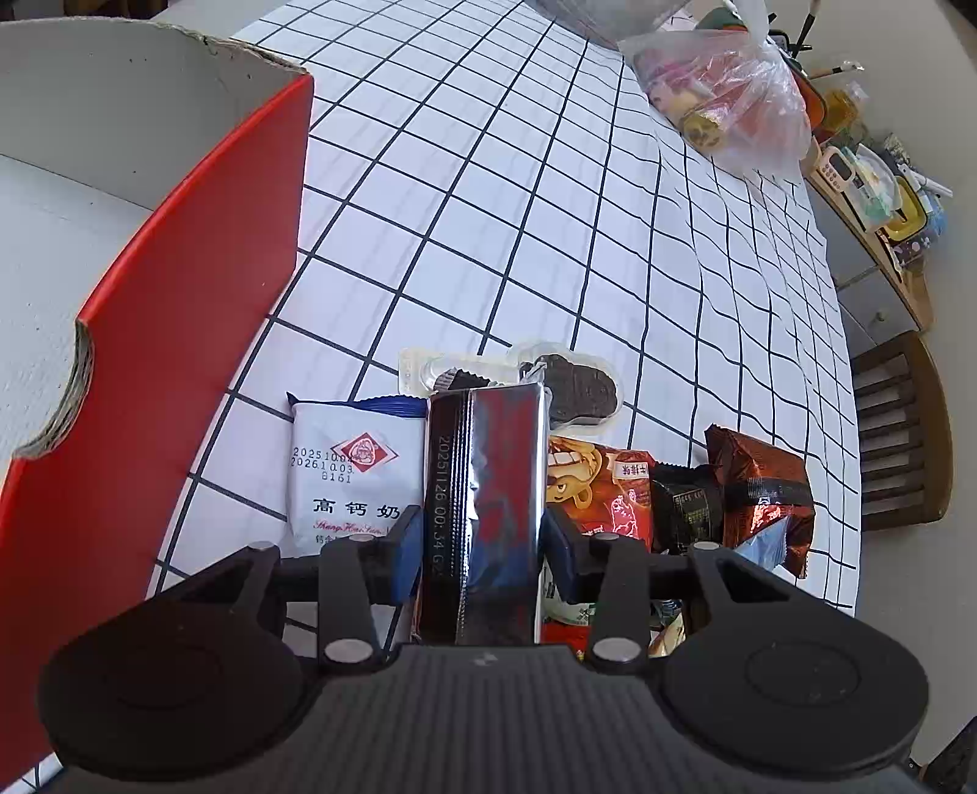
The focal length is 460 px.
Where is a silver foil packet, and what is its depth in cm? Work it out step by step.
Location: (486, 437)
Opposite edges: (425, 510), (541, 515)
Span in pixels = √((541 - 425)² + (515 - 510)²) = 116 px
Physical span ≈ 3.7 cm
Distance = focal length · physical span / span in pixels = 460 · 3.7 / 116 = 14.7 cm
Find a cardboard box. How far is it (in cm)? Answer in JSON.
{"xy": [154, 147], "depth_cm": 13.0}
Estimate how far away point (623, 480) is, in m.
0.192
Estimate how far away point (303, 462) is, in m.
0.157
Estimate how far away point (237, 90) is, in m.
0.104
